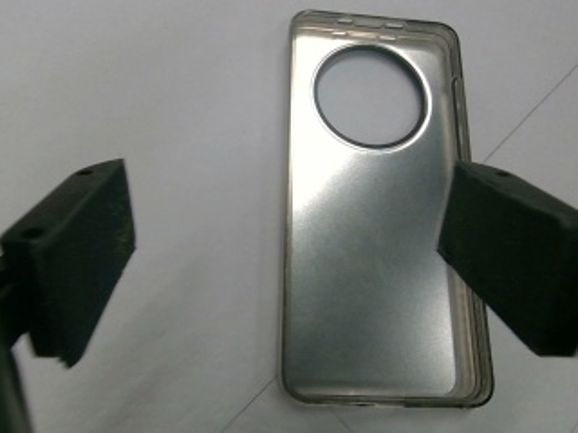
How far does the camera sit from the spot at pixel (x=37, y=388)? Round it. The spot at pixel (x=37, y=388) sits 5 in from the camera.
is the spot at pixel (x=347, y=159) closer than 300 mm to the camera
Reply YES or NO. YES
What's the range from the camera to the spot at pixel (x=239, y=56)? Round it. The camera is separated from the spot at pixel (x=239, y=56) by 7 in.
